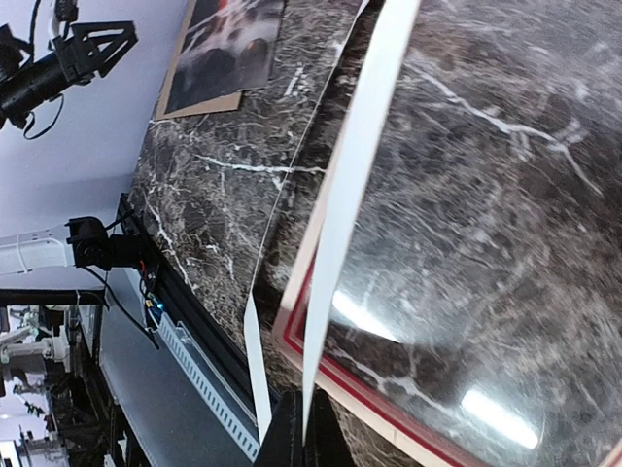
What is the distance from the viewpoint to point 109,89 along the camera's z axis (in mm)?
586

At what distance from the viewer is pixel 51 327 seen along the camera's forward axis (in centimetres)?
107.5

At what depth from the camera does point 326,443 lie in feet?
0.208

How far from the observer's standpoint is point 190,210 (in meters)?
0.486

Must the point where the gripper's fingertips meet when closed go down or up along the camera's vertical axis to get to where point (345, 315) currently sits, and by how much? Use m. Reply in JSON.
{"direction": "down", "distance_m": 0.021}

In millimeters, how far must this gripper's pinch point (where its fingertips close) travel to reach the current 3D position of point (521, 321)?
184

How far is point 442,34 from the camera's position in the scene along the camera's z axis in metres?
0.239

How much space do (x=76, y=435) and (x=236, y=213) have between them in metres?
3.474

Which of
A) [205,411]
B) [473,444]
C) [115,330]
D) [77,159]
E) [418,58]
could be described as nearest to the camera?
[473,444]

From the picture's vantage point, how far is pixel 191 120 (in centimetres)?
51.0

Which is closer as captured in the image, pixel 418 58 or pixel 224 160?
pixel 418 58

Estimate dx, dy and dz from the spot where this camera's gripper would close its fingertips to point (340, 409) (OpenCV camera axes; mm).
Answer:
(36, 114, 193)

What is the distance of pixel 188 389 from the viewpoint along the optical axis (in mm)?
464

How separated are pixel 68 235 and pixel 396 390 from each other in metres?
0.537

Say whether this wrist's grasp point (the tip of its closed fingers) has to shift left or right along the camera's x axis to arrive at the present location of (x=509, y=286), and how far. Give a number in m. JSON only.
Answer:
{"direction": "right", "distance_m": 0.146}

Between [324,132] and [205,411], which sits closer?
[324,132]

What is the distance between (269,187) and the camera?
0.370 meters

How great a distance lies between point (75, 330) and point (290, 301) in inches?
48.34

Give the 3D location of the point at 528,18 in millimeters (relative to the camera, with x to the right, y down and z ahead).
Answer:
(183, -174, 187)

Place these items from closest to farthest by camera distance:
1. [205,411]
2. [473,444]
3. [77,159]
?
1. [473,444]
2. [205,411]
3. [77,159]

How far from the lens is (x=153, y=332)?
55.1cm

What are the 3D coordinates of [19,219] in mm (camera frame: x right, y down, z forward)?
(-640, -34, 567)

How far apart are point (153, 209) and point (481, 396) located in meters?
0.587

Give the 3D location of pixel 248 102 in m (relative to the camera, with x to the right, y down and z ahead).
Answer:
(-0.071, -0.172, 0.410)

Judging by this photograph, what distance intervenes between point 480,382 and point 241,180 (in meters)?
0.337

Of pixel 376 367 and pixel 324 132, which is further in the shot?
pixel 324 132

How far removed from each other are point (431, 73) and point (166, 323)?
0.518 m
